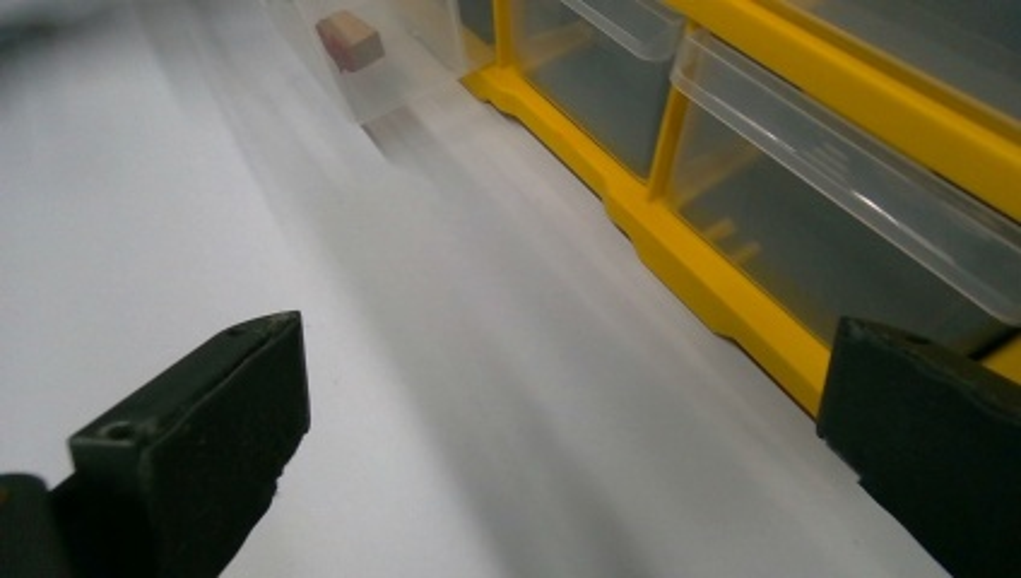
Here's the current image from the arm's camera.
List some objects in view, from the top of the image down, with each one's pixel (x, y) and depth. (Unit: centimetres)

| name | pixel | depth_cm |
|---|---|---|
| wooden block | [350, 42] | 23.8 |
| yellow drawer organizer | [964, 140] | 11.4 |
| clear plastic drawer | [831, 222] | 16.3 |

